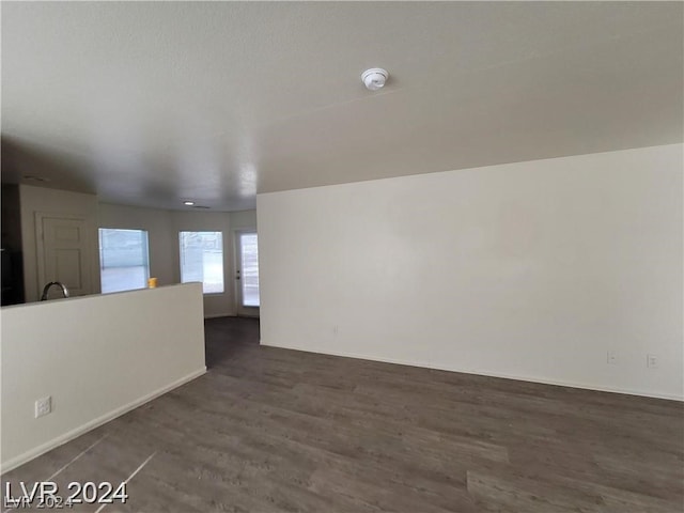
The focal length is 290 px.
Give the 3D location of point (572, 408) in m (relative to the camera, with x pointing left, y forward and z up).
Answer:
(-2.08, 2.58, -1.38)

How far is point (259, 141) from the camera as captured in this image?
2.31 m

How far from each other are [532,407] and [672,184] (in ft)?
7.98

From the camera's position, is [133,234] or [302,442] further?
[133,234]

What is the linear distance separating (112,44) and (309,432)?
8.72ft

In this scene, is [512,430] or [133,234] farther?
[133,234]

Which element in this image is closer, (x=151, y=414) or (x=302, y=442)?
(x=302, y=442)

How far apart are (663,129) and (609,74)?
4.55 feet

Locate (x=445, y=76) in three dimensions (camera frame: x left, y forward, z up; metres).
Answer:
(-0.53, 1.47, 0.93)

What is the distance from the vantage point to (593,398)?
2.75 metres

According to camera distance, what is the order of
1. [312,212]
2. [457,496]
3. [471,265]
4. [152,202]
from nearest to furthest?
[457,496]
[471,265]
[312,212]
[152,202]

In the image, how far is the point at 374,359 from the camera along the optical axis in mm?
3859

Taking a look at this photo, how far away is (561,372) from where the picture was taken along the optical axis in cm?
303

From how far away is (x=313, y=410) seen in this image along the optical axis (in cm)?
263

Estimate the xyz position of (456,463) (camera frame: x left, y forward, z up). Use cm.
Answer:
(-79, 195, -142)

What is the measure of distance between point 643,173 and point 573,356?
1905mm

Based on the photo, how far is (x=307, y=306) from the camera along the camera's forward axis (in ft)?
13.9

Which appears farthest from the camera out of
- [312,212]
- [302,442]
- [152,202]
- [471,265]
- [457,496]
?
[152,202]

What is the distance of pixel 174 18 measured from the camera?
108 centimetres

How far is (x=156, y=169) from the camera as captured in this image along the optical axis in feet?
9.95

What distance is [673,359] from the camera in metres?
2.68

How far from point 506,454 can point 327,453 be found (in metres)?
1.27

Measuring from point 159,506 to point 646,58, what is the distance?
346 cm
